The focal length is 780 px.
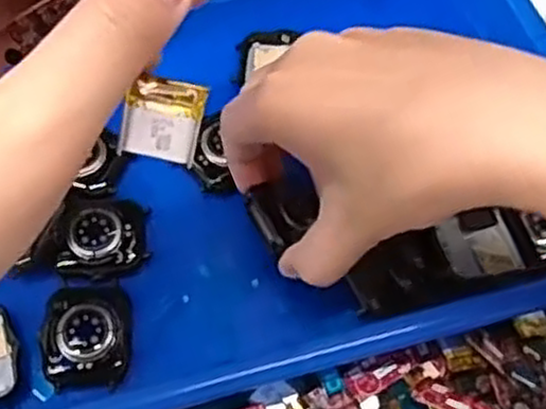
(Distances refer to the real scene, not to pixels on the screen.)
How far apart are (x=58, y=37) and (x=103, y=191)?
8.45 inches

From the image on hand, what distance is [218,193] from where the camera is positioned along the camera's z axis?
35.6 centimetres

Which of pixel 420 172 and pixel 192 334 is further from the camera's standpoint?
pixel 192 334

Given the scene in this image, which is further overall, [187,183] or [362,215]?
[187,183]

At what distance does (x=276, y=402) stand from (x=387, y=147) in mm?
131

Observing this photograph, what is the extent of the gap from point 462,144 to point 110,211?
16.2cm

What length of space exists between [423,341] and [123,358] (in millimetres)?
127

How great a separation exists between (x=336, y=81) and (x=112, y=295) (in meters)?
0.14

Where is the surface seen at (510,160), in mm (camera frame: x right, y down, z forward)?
(71, -13, 243)

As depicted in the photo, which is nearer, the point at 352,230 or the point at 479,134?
the point at 479,134

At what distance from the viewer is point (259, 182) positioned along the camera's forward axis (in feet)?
1.08

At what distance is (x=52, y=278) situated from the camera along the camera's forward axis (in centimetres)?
33.4

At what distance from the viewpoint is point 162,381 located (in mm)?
320

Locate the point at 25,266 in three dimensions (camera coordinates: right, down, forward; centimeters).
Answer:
(-10.8, 2.7, 33.0)

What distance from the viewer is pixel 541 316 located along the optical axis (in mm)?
350

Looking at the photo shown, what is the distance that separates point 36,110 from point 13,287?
0.21 meters

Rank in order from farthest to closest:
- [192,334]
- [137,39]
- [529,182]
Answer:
1. [192,334]
2. [529,182]
3. [137,39]

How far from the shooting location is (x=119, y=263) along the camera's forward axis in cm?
33.3

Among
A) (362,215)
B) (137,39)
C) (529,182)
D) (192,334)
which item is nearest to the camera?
(137,39)

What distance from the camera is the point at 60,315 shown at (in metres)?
0.32

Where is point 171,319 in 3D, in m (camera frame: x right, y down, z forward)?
(-0.044, 0.049, 0.330)

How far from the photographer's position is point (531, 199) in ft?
0.81

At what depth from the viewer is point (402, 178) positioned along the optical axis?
0.26 m
